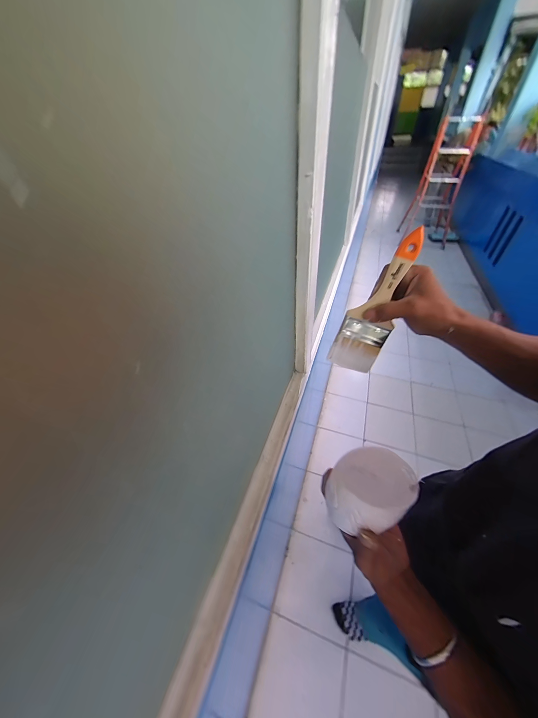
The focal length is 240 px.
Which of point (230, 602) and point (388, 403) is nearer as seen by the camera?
point (230, 602)

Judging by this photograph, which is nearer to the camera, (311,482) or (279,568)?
(279,568)

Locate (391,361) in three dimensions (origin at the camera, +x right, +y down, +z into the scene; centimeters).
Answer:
(100.2, 2.3, 199.4)

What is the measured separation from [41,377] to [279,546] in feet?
4.060

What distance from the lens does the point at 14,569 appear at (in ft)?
0.869

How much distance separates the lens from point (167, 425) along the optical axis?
51.6 centimetres

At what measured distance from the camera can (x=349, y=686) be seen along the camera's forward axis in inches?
39.49

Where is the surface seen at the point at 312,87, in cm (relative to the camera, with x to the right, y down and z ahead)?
(4.4, -26.9, 24.1)

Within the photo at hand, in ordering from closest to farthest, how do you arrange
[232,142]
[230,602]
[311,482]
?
[230,602] → [232,142] → [311,482]

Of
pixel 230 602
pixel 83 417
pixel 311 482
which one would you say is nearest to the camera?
pixel 230 602

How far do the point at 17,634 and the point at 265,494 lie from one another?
27.0 centimetres

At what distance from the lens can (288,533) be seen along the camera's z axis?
4.022 ft

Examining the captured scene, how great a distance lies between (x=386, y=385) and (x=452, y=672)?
1.764 metres

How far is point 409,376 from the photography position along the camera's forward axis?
1.965 meters

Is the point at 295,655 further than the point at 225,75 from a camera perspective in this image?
Yes

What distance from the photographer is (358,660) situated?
1.055 meters

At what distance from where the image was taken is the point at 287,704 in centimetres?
89.5

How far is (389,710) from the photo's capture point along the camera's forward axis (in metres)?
0.954

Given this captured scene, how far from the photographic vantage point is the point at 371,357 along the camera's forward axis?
385 millimetres

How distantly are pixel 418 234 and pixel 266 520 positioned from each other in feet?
4.485

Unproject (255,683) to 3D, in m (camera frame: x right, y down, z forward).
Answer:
(-0.051, 1.213, 0.912)

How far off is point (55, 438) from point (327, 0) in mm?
629

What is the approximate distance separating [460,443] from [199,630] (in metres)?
1.921
